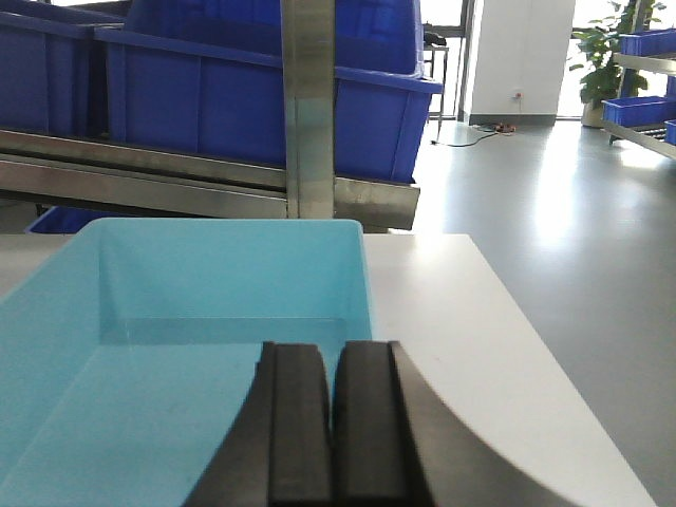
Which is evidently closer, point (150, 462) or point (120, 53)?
point (150, 462)

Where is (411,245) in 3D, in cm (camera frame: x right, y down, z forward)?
(9.6, 1.3, 68.0)

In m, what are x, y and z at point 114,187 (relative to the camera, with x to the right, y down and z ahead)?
(-0.317, -0.069, 0.746)

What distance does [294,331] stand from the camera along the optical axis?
506 mm

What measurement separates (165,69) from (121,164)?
15.2 cm

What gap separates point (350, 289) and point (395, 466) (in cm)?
42.6

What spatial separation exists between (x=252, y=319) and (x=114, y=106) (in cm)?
44.1

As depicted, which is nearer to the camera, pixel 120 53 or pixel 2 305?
pixel 2 305

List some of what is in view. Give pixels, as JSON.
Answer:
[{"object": "potted plant", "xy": [601, 53]}]

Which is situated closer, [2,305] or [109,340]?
[2,305]

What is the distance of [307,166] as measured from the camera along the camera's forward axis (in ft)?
2.370

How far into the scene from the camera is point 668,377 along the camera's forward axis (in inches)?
60.77

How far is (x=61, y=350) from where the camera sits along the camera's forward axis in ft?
1.352

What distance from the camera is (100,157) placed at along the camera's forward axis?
2.513ft

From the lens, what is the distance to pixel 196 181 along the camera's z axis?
0.766m

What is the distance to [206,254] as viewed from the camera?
0.498 m

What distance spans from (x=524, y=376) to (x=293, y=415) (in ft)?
1.339

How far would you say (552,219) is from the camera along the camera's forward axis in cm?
268.6
